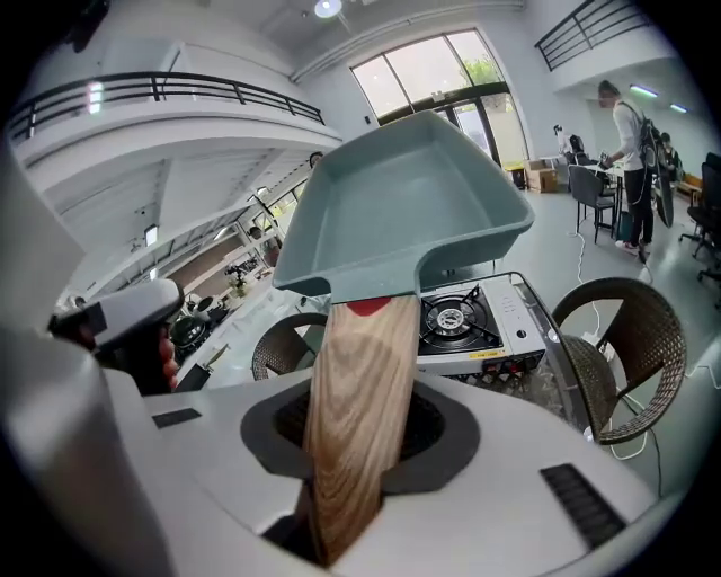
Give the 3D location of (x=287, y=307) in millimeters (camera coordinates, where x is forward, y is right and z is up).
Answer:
(1892, -869, -262)

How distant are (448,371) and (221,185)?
4375mm

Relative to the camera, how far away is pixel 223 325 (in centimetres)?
120.8

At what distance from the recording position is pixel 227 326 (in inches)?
48.93

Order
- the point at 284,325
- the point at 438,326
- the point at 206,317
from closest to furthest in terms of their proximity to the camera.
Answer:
the point at 438,326 → the point at 284,325 → the point at 206,317

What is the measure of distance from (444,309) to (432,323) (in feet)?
0.202

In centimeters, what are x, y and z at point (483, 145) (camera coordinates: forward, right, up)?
(289.2, 288.4, 330.2)

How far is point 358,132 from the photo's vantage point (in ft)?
11.218

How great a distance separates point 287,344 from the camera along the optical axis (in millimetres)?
938

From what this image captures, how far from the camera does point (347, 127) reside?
3409mm

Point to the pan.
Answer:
(404,203)

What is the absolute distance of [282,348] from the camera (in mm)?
904

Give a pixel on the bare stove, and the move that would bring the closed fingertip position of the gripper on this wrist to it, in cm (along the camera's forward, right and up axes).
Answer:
(466,320), offset (28.6, 27.2, -3.9)

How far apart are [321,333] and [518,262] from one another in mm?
2235

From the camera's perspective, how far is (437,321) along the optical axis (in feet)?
1.409

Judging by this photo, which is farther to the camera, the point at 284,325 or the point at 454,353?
the point at 284,325

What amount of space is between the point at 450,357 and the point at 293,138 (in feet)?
10.978

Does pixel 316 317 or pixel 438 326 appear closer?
pixel 438 326

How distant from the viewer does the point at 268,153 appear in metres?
2.549
